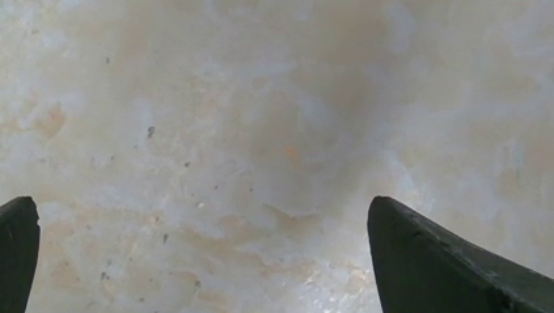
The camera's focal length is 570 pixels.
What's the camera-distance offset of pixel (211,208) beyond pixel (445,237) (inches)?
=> Pixel (211,208) is 6.9 in farther back.
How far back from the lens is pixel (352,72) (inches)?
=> Around 11.1 in.
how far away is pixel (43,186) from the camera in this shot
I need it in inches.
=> Around 11.9 in.
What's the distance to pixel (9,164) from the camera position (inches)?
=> That's 11.9 in.
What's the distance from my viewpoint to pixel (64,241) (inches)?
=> Somewhere near 12.0 in.
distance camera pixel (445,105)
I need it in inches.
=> Around 11.0 in.
